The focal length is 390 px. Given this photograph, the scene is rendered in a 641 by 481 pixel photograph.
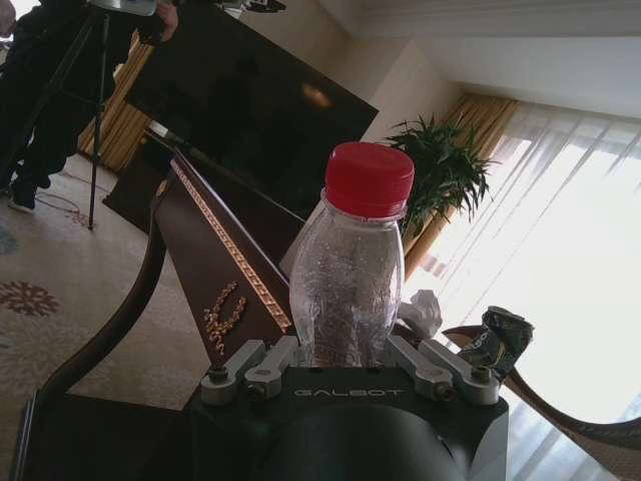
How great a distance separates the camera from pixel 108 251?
220.5cm

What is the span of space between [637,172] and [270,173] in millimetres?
2277

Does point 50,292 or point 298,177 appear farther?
point 298,177

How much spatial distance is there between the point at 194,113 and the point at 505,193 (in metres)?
2.309

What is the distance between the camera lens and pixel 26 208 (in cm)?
209.0

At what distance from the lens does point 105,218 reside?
102.25 inches

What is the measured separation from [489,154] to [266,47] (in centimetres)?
181.9

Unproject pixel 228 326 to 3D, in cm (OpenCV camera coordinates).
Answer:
(-10.7, 10.3, 48.0)

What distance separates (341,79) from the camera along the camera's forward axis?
3.327 meters

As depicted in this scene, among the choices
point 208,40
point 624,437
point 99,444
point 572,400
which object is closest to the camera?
point 99,444

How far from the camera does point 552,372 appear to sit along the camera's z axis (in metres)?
2.159

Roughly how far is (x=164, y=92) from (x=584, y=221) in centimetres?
290.0

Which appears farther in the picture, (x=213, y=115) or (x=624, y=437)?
(x=213, y=115)

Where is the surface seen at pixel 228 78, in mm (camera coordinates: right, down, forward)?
(-610, -1152, 2738)

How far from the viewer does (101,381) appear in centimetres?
130.9

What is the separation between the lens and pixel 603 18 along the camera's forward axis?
1815mm

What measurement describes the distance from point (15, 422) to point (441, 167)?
2.154m

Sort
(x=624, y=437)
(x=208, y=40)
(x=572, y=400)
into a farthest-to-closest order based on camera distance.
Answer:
1. (x=208, y=40)
2. (x=572, y=400)
3. (x=624, y=437)

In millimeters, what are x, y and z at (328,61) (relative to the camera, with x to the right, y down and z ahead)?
(113, -1667, 3591)

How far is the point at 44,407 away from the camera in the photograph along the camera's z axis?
100.7 centimetres

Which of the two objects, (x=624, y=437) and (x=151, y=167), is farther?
(x=151, y=167)

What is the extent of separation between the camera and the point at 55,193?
8.027 ft

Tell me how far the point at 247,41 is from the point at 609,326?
9.226 feet
